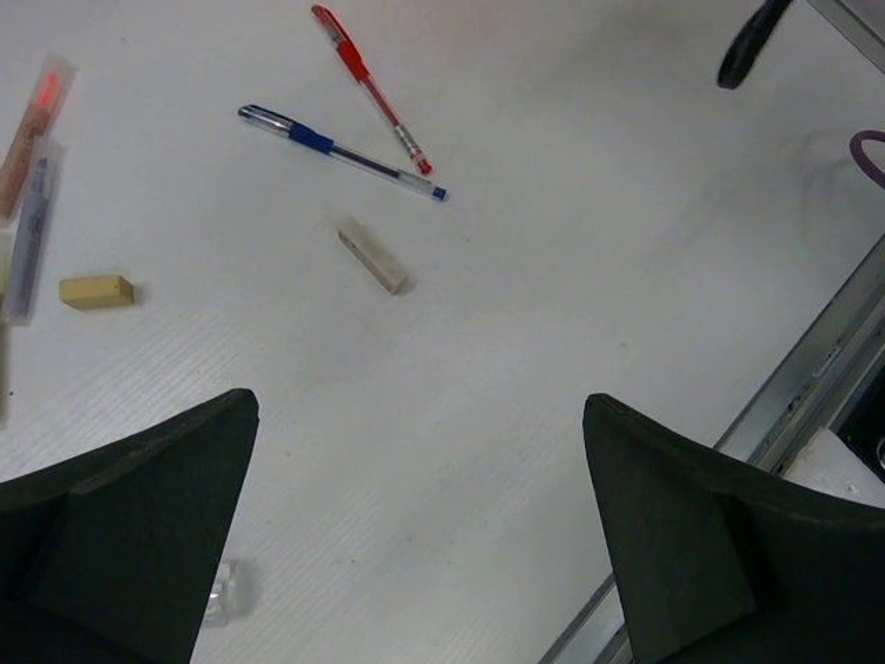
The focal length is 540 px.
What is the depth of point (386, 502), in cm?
32.7
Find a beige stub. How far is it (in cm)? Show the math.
Location: (357, 238)
Edge pixels: (342, 222), (402, 285)
Apparent span = √((402 - 342)² + (285 - 222)²) = 87 px
True span ≈ 5.6 cm
Depth = focal length × true span / apparent span = 540 × 5.6 / 87 = 34.8 cm
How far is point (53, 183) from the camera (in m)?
0.335
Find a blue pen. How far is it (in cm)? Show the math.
Location: (259, 116)
Edge pixels: (241, 108), (445, 196)
Apparent span = √((445 - 241)² + (196 - 108)²) = 222 px
True span ≈ 14.9 cm
Depth = focal length × true span / apparent span = 540 × 14.9 / 222 = 36.2 cm
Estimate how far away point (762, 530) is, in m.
0.067
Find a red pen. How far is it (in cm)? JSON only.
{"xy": [329, 24], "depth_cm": 38.6}
